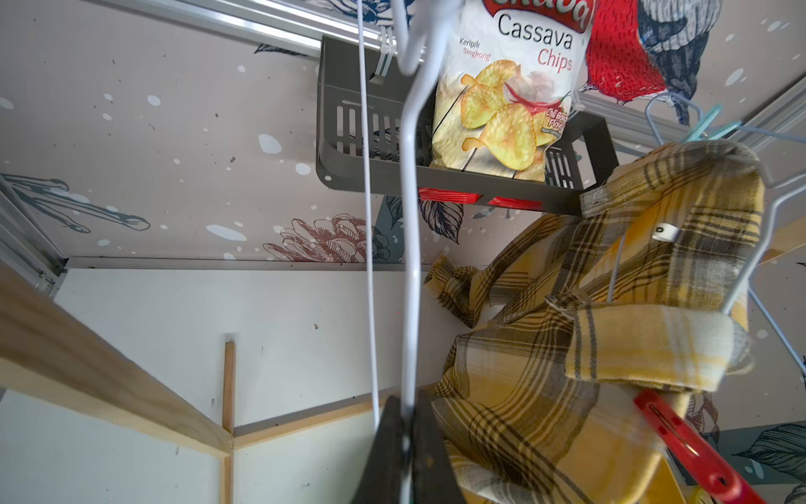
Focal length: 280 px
Sideways move to line up with the red clothespin, please. Roughly is fine. Write numbers in words.
One hundred thirty-four millimetres to the right.

In which direction and by how much should the end effector translate sideways to align with the yellow plaid shirt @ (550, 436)? Roughly is fine. Write numbers in words.
One hundred millimetres to the right.

Does pointing the jaws straight at the yellow plaid shirt require an upward or a downward shift in the gripper camera image?
Down.

How far in front of the tool tip does the yellow plaid shirt sit along the gripper's pointing direction, ignoring sideways offset? Roughly is fine. Write numbers in words.
Fifty-three millimetres.

Tell me the distance from the camera to the red clothespin. Roughly is fine. Write numbers in words.
One hundred twenty-three millimetres.

For the hand to aim right at the red clothespin, up or down according to its camera?
Down.

